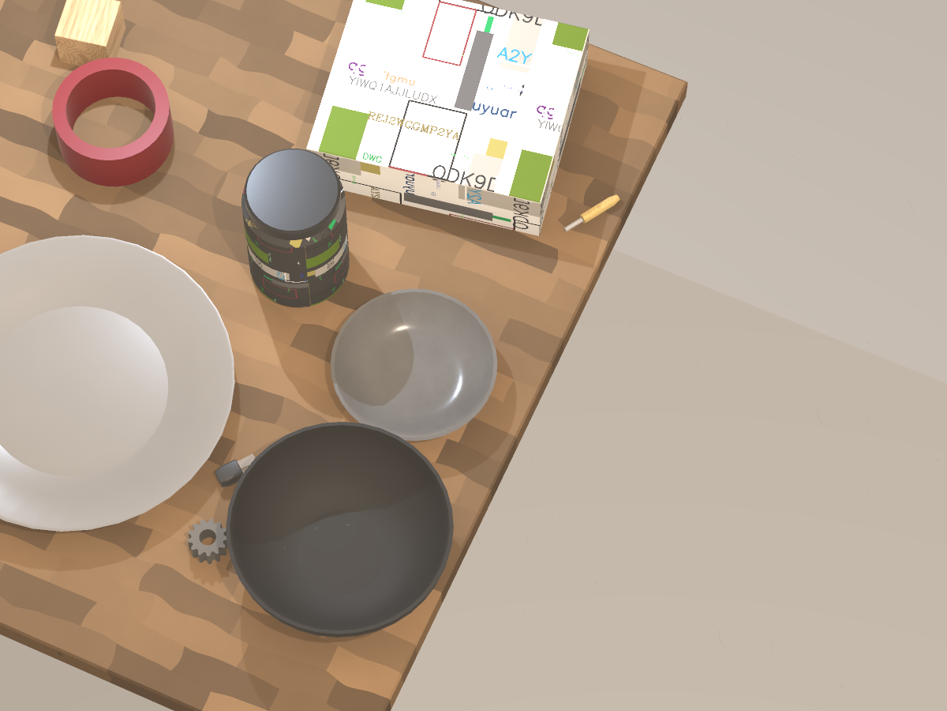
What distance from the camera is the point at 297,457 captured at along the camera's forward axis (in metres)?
2.60

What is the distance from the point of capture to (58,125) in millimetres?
2706

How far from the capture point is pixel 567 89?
106.51 inches

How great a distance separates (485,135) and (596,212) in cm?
11.8

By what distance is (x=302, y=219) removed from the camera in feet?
8.43

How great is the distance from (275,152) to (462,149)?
0.574ft

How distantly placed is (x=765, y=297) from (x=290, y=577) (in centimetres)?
115.4

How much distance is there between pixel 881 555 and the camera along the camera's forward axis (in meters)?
3.48

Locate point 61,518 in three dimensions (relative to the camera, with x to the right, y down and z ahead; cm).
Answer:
(-33.3, 13.2, 258.8)

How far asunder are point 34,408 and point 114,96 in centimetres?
30.0

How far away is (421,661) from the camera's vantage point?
342.5 centimetres

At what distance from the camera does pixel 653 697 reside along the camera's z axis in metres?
3.41

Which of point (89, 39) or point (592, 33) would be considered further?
point (592, 33)

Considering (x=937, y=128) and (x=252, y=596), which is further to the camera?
(x=937, y=128)

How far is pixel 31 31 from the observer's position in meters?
2.80

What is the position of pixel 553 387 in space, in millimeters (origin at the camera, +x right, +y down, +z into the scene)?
(89, 36, 3558)

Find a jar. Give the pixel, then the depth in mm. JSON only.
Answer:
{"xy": [296, 227], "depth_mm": 2566}

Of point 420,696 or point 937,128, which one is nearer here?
point 420,696
